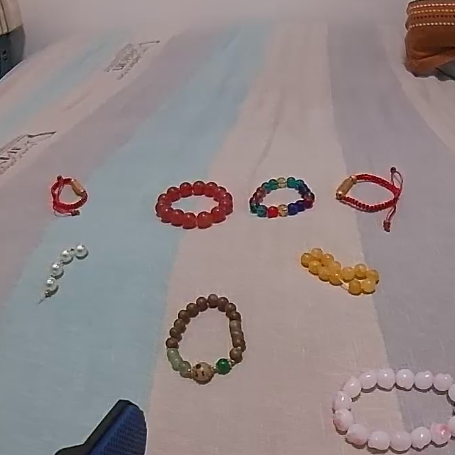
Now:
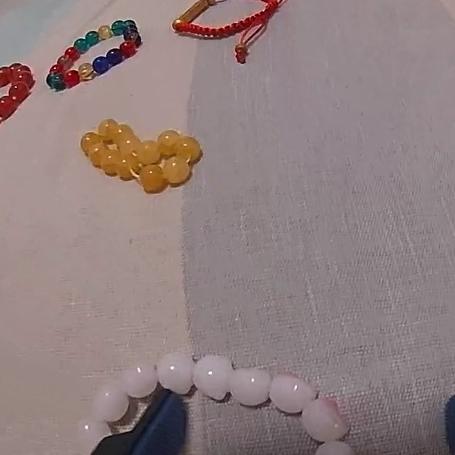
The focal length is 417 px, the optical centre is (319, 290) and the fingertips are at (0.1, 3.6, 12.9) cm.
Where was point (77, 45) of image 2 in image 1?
[264, 186]
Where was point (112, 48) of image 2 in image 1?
[298, 199]
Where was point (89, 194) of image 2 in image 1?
[311, 287]
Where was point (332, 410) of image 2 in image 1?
out of view
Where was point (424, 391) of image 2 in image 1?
out of view
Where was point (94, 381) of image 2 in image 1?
[337, 376]
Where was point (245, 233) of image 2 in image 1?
[407, 317]
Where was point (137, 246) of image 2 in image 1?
[351, 317]
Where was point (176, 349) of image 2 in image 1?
[383, 365]
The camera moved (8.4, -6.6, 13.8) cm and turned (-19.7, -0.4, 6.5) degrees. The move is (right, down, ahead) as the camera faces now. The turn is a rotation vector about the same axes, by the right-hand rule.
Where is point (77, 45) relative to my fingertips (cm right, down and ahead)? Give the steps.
Same point in image 1: (264, 186)
Lens distortion: too large to triangulate
Depth by eye: about 20.1 cm
Right of the camera: about -15.7 cm
Down from the camera: about -15.9 cm
Offset = (right, down, depth) - fingertips = (-15.7, -15.9, 20.1) - (0.1, 3.6, 12.9) = (-15.8, -19.5, 7.2) cm
Between the fingers? no
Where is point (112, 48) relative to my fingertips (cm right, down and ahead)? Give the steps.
Same point in image 1: (298, 199)
Lens distortion: too large to triangulate
Depth by eye: about 18.7 cm
Right of the camera: about -11.9 cm
Down from the camera: about -13.8 cm
Offset = (right, down, depth) - fingertips = (-11.9, -13.8, 18.7) - (0.1, 3.6, 12.9) = (-12.0, -17.4, 5.8) cm
Between the fingers? no
